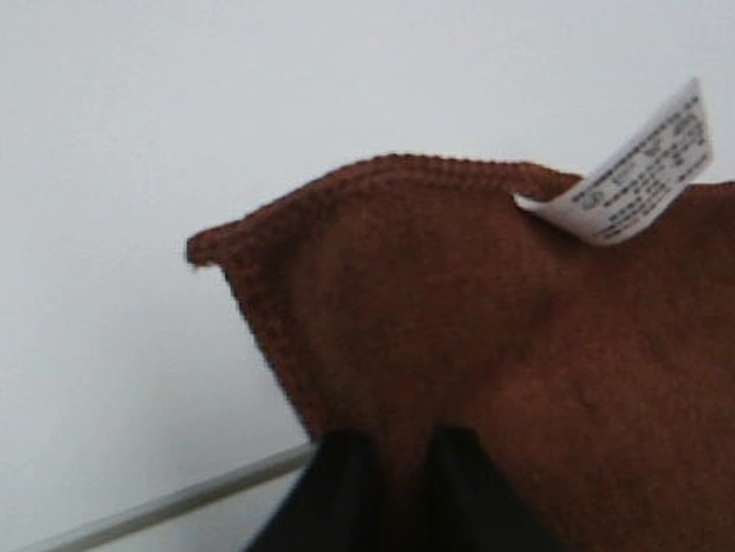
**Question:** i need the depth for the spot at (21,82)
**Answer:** I'd say 0.250 meters.

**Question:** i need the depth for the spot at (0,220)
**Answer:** I'd say 0.216 meters.

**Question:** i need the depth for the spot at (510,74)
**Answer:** I'd say 0.255 meters.

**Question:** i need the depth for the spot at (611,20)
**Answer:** I'd say 0.273 meters.

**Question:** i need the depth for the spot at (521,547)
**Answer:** I'd say 0.085 meters.

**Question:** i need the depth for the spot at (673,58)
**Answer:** I'd say 0.260 meters.

